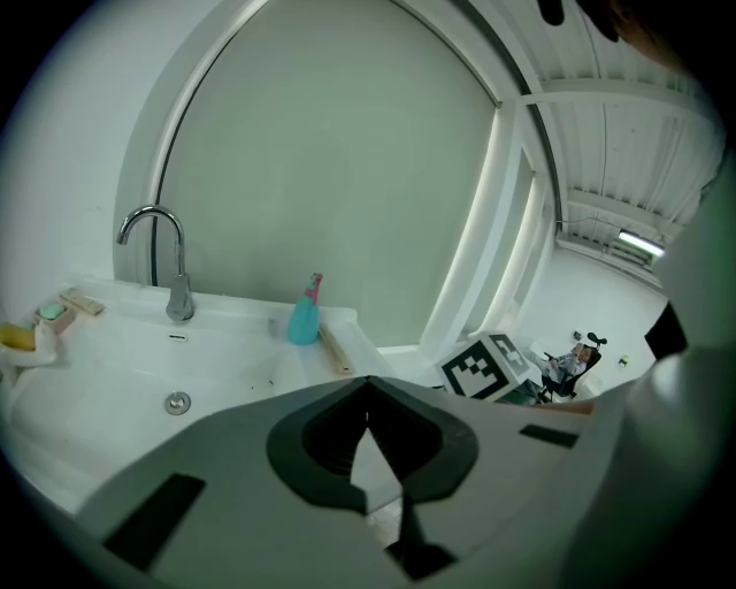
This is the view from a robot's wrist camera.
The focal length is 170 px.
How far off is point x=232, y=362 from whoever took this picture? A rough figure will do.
It's roughly 35 cm from the lens.

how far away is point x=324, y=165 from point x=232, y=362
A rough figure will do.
I get 70 cm.

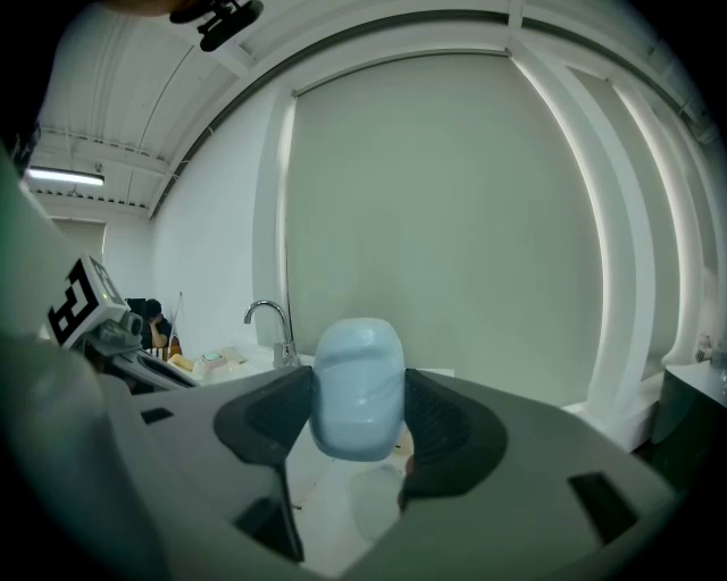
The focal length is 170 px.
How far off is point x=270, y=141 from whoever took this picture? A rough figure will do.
It's roughly 72 cm from the lens.

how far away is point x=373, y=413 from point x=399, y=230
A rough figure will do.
I get 67 cm.

